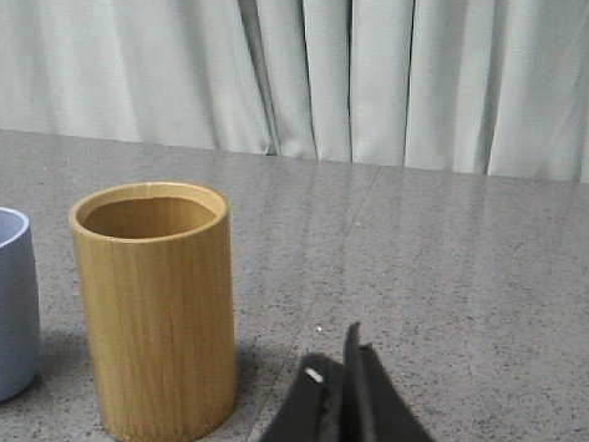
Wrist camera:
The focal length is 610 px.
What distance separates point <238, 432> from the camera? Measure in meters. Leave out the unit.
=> 0.36
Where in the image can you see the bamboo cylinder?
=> <156, 310>
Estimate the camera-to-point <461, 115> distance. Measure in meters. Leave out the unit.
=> 0.78
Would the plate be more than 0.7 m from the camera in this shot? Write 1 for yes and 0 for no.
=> can't see any plate
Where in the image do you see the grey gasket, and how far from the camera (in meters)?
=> grey gasket not visible
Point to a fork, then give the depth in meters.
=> not in view
